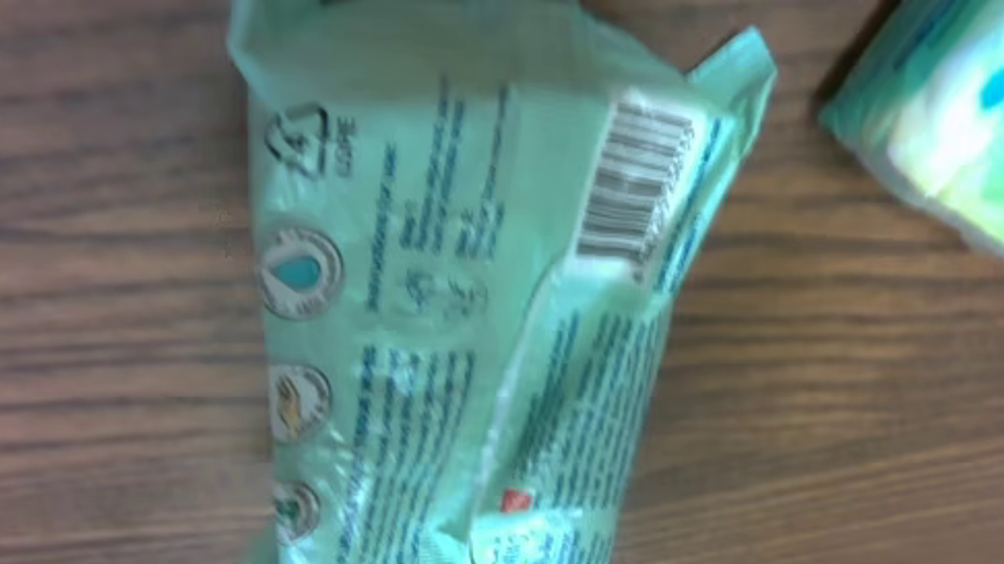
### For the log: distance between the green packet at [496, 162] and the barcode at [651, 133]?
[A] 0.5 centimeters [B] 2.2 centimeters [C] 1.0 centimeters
[B] 2.2 centimeters

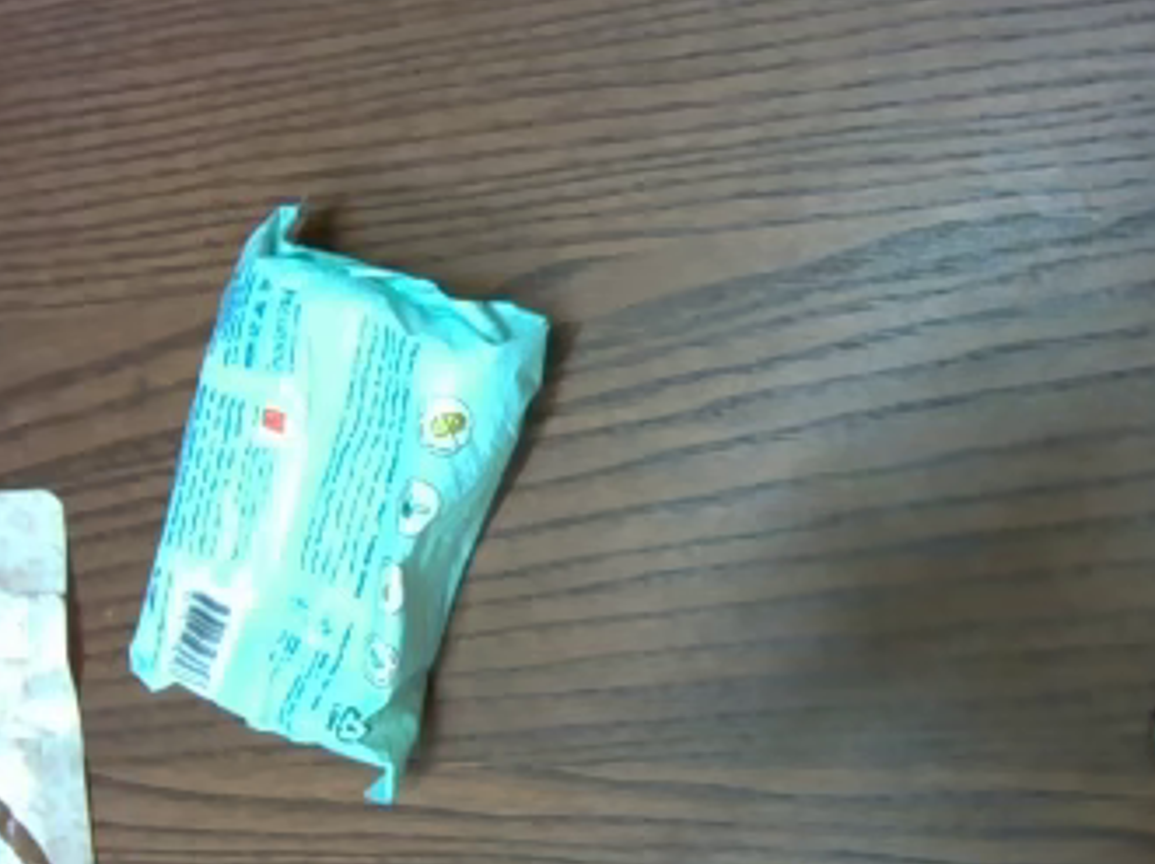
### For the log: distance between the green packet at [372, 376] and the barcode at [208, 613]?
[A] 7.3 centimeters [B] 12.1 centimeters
[A] 7.3 centimeters

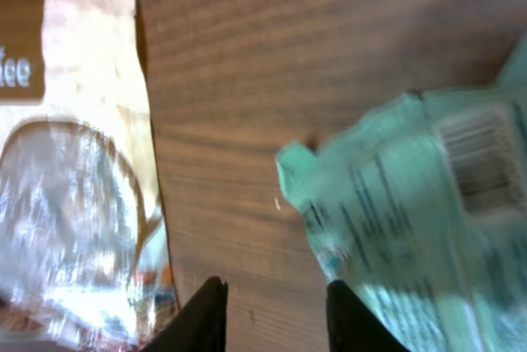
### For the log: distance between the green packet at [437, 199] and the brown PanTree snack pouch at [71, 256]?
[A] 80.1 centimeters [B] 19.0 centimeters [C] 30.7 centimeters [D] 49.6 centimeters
[B] 19.0 centimeters

